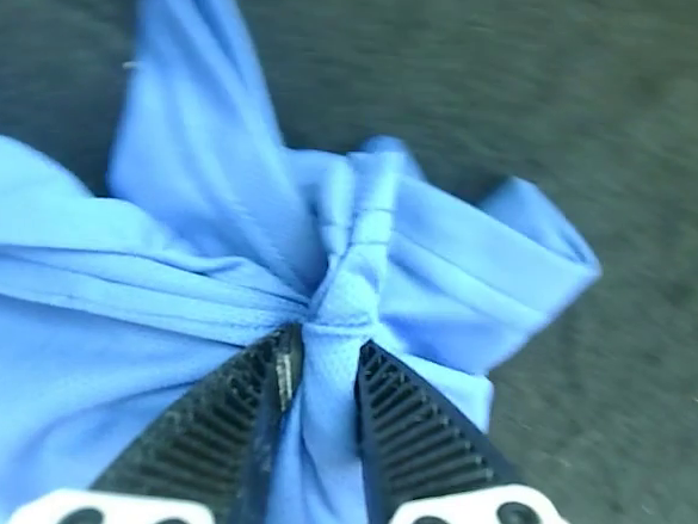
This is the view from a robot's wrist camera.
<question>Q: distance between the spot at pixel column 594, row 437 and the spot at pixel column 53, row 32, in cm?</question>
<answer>19.1 cm.</answer>
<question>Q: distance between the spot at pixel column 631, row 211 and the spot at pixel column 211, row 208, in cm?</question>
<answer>11.2 cm.</answer>
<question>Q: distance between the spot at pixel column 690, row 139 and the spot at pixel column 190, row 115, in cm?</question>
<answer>12.8 cm.</answer>
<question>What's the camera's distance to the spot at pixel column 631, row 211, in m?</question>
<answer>0.151 m.</answer>
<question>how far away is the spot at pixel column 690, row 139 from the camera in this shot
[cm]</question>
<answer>14.4 cm.</answer>
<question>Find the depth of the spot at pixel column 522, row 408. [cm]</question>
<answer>16.8 cm.</answer>
